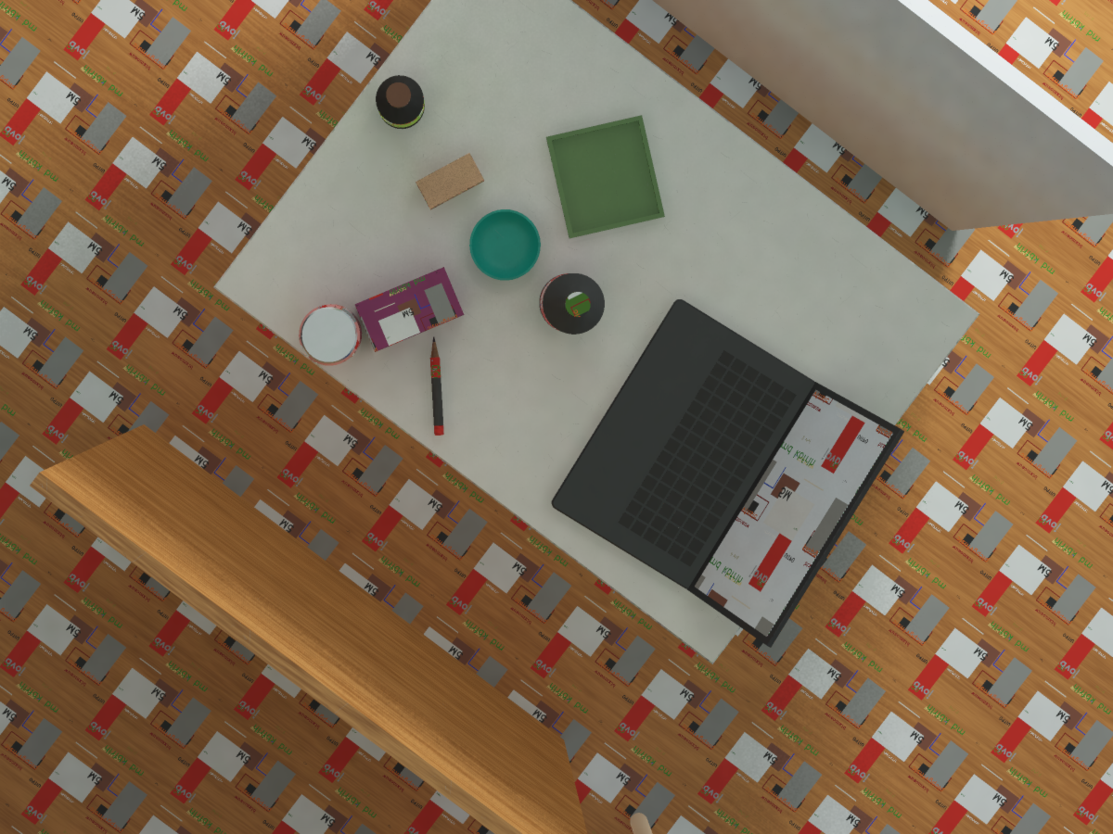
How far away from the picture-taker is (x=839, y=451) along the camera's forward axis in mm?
3847

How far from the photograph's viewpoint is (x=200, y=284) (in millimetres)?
4786

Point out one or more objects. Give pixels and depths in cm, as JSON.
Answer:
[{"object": "bottle", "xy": [400, 102], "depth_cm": 369.0}, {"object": "marker", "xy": [436, 391], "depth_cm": 392.5}]

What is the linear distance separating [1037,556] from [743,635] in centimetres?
48.8

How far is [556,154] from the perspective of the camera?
3926mm

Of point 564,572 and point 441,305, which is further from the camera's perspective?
point 564,572

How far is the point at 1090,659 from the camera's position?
4.862 m

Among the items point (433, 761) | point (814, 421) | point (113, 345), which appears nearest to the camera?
point (433, 761)

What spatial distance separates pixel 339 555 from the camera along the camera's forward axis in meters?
4.812

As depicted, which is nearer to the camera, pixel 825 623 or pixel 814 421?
pixel 814 421

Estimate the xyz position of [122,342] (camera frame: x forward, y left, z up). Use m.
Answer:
(4.785, 0.684, 0.118)

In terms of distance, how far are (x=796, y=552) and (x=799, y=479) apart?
108mm

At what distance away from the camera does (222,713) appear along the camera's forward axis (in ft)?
15.803

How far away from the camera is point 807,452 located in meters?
3.892

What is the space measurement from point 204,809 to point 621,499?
3.966 ft

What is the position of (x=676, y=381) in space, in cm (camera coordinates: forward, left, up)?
(393.6, -15.6, 4.6)

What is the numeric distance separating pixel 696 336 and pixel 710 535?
10.20 inches

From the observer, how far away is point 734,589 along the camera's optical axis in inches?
152.73
